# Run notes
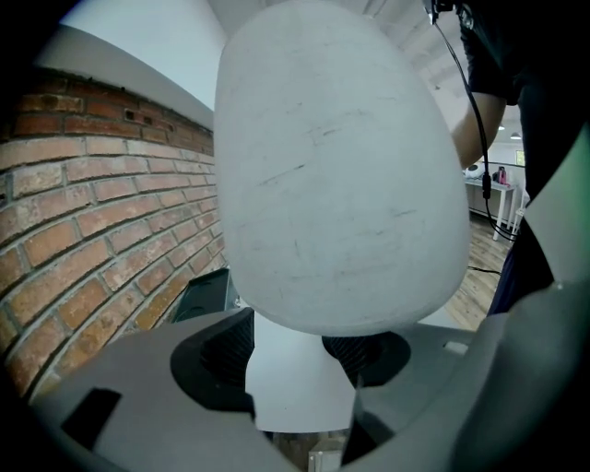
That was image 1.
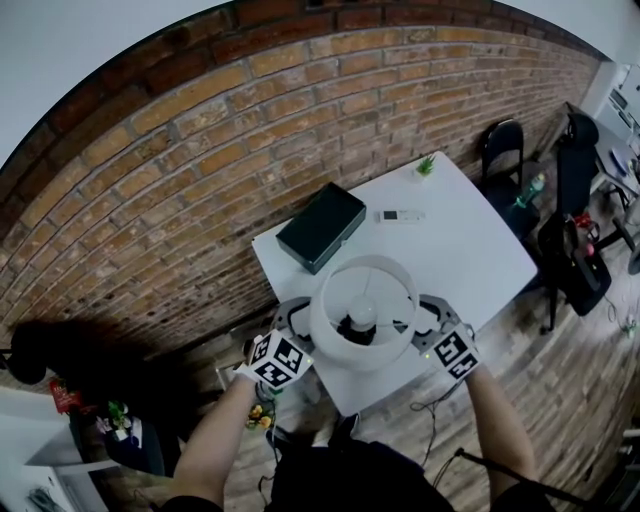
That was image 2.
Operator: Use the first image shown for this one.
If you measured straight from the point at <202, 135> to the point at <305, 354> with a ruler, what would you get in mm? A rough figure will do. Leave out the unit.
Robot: 983
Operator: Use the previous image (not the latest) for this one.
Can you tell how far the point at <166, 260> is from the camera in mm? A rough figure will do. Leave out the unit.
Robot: 310
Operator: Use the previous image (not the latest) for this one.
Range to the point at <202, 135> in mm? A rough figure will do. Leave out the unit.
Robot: 566
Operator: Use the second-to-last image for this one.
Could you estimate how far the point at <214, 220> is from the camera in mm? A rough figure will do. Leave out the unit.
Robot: 591
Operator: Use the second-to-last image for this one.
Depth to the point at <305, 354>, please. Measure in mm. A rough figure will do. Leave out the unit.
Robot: 200
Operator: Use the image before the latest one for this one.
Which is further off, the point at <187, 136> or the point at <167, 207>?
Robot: point at <187, 136>
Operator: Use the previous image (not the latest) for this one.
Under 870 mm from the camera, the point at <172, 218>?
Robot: Yes
